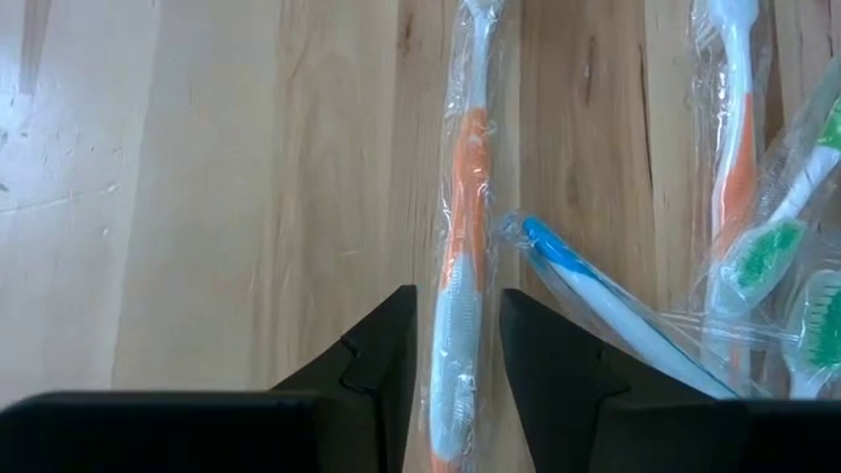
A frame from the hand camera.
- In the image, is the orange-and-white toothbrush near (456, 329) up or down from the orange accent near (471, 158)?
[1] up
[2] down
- [2]
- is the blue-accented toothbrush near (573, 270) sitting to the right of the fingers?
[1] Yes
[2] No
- [1]
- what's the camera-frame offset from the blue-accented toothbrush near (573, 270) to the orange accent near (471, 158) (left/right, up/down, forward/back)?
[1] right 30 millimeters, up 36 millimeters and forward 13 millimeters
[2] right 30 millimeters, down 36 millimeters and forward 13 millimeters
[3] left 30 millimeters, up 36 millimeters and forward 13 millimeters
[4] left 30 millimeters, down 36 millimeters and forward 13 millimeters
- [3]
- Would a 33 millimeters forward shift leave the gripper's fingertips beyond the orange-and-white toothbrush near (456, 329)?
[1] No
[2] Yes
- [2]
